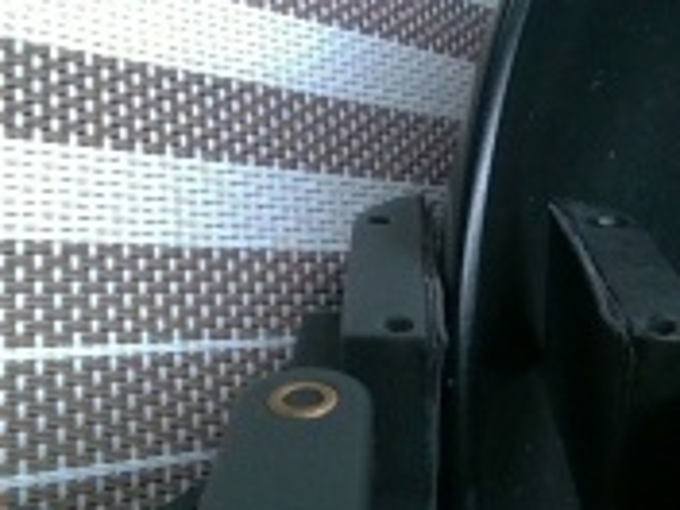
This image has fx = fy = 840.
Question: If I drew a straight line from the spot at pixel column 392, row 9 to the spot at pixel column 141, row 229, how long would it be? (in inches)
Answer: Looks like 2.3 in.

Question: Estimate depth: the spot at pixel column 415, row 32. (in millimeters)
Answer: That's 136 mm.

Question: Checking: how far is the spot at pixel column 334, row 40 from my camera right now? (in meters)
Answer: The camera is 0.125 m from the spot at pixel column 334, row 40.

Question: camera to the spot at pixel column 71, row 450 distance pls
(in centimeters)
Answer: Approximately 9.3 cm.

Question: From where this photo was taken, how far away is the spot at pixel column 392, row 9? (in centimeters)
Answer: Estimated at 13.3 cm.

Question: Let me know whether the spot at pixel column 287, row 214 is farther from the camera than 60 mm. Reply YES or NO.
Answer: YES.

